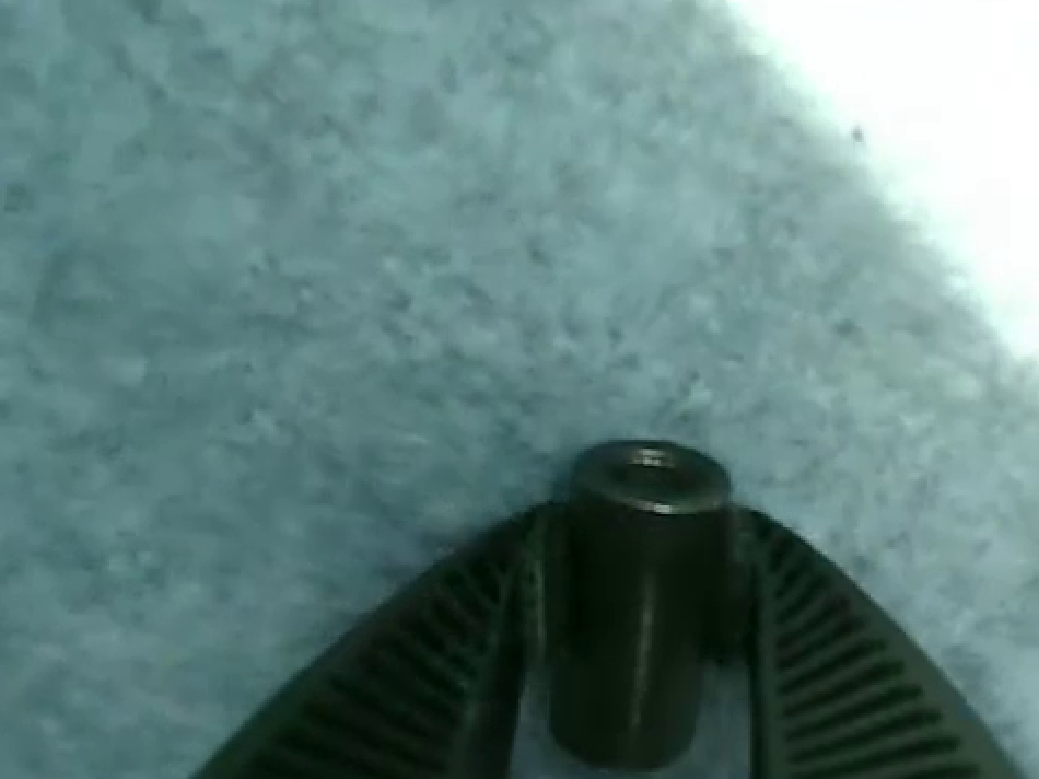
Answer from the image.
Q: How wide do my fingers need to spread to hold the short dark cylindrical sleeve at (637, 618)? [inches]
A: 0.7in.
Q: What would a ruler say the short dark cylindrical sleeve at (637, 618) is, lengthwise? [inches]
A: 1.4in.
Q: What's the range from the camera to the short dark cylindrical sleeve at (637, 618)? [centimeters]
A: 10.3cm.
